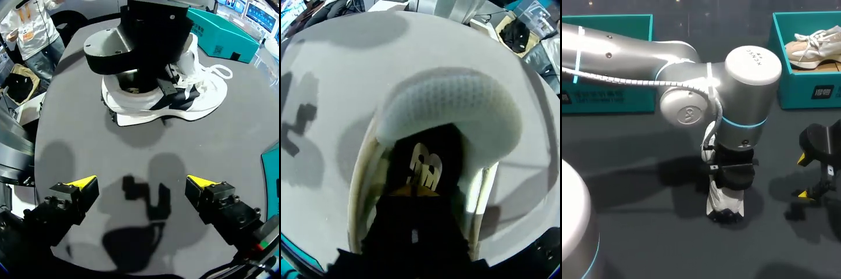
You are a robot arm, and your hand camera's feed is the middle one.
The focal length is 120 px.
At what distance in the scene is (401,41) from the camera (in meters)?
0.146

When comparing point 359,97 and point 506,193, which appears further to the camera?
point 506,193

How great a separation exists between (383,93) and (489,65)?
18.7 centimetres

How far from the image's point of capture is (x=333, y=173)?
0.125 meters

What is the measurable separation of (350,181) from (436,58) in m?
0.204

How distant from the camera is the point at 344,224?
121 mm

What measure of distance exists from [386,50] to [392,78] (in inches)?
2.16

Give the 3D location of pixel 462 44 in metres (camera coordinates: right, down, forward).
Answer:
(0.074, -0.167, 0.161)

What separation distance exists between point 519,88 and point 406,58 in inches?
8.88

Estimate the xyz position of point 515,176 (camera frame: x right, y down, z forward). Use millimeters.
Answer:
(170, 67, 162)

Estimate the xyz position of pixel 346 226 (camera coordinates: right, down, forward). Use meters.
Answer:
(-0.107, 0.127, 0.122)

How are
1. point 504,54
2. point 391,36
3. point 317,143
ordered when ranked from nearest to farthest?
point 317,143
point 391,36
point 504,54

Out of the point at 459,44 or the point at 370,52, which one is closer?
the point at 370,52

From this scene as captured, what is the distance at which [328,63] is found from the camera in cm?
12.7

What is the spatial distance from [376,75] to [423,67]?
64 mm

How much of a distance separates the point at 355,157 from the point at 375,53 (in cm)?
14.7

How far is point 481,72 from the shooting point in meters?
0.161

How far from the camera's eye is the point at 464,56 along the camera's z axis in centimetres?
15.9

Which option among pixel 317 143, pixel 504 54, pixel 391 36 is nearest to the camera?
pixel 317 143

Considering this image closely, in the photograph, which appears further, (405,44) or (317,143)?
(405,44)

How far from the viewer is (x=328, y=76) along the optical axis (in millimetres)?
128

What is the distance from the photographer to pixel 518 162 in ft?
0.538

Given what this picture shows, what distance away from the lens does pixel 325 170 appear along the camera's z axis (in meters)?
0.124
